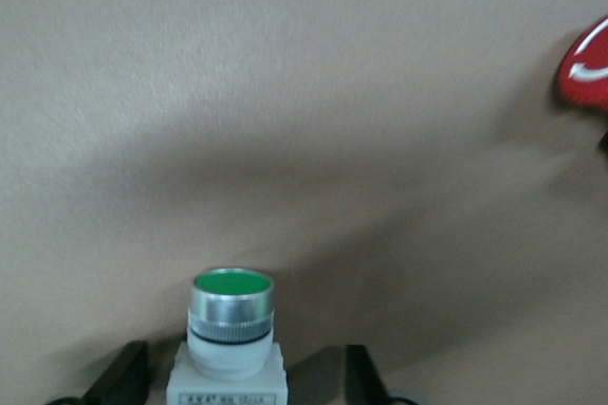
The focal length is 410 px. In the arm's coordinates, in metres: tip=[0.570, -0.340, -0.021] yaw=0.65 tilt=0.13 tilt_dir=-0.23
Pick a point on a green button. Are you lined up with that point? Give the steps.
Green button: at (233, 353)
Going straight down, the gripper lands at: (247, 360)
Offset right in the image ≈ -0.005 m
Offset up in the image ≈ 0.024 m
Image right, in the arm's axes = (cos(yaw), sin(yaw)) = (cos(0.65), sin(0.65)) = (0.796, 0.605)
Image up, in the arm's axes = (-sin(yaw), cos(yaw)) = (-0.605, 0.796)
Move = offset right × image right + offset up × image up = -0.005 × (0.796, 0.605) + 0.024 × (-0.605, 0.796) = (-0.018, 0.016) m
Target = tip + move = (0.570, -0.340) + (-0.018, 0.016) = (0.552, -0.324) m
Distance to move = √((-0.018)² + 0.016²) = 0.024 m
Lined up (within 0.02 m)? 0.024 ≥ 0.02, so no
